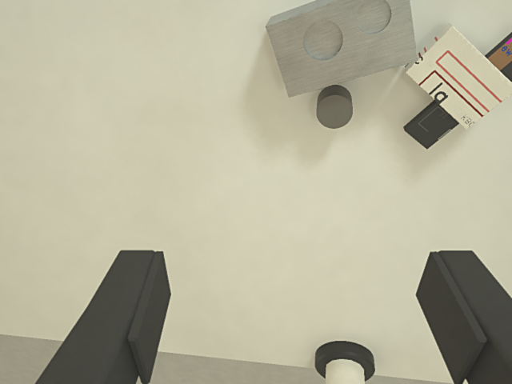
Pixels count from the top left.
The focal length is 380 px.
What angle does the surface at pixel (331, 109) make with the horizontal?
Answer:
0°
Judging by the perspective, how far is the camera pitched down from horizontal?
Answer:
53°
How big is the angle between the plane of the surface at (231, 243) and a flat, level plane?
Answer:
0°
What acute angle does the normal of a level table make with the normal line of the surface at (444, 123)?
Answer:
0°
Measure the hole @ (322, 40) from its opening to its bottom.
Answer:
0.005 metres
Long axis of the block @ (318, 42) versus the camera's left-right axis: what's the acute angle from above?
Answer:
20°
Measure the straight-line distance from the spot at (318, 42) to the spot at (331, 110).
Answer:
0.061 metres
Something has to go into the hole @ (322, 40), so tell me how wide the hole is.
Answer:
0.030 metres
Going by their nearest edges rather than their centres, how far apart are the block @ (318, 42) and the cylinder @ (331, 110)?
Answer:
0.012 metres
